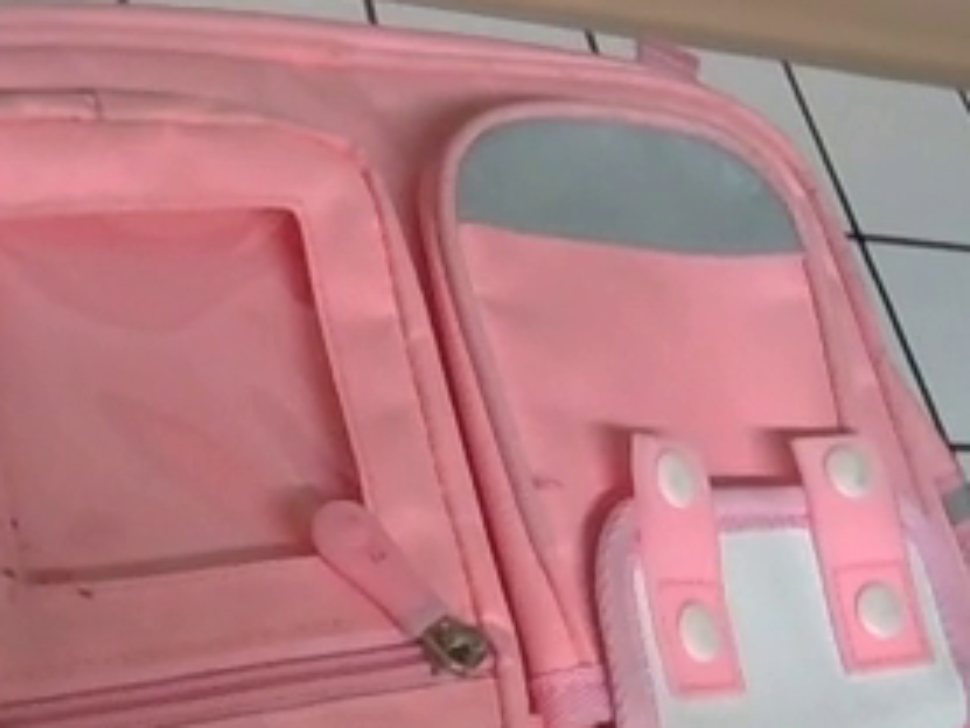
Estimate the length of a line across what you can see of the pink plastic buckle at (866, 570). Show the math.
True size ≈ 5.5 cm
Edges: (836, 437), (888, 665)
Size in pixels = √((888 - 836)² + (665 - 437)²) = 234 px
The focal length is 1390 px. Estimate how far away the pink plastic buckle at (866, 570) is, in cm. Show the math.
Depth = focal length · true size / size in pixels = 1390 · 5.5 / 234 = 32.7 cm
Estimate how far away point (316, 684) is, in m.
0.245
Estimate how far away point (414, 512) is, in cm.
26.9
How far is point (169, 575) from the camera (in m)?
0.247
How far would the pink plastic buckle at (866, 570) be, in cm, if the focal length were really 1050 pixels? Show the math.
Depth = focal length · true size / size in pixels = 1050 · 5.5 / 234 = 24.7 cm
